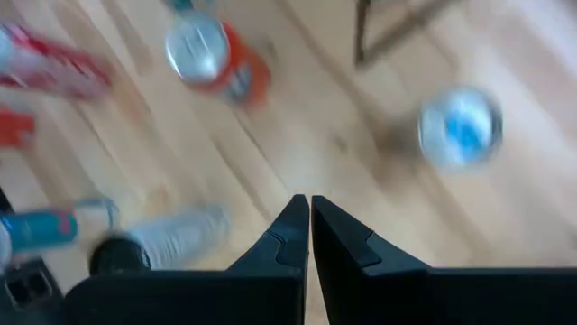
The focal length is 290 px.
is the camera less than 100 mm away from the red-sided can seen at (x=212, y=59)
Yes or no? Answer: No.
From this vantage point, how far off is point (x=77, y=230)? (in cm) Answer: 33.5 cm.
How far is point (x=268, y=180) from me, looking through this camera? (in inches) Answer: 14.0 in.
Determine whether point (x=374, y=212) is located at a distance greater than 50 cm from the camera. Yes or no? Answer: No.
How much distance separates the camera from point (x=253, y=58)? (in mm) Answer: 296 mm.
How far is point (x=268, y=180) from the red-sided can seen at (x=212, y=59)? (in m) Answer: 0.164 m.
